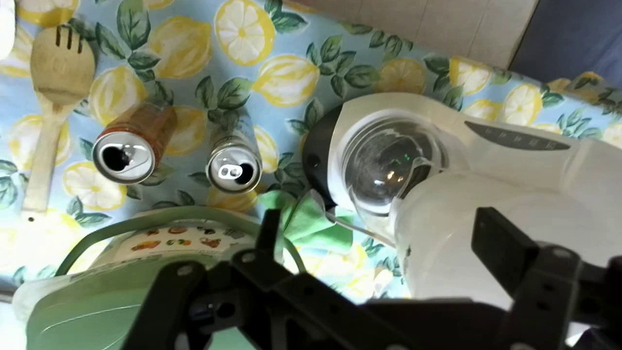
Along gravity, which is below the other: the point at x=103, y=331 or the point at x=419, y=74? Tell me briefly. Of the point at x=103, y=331 and the point at x=419, y=74, the point at x=419, y=74 is lower.
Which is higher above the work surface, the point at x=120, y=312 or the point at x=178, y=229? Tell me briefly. Of the point at x=120, y=312 and the point at x=178, y=229, the point at x=120, y=312 is higher.
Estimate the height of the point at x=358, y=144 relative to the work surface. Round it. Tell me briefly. Relative to the work surface, the height of the point at x=358, y=144 is 5 centimeters.
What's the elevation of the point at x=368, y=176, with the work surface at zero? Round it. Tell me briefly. Relative to the work surface, the height of the point at x=368, y=176 is 5 centimeters.
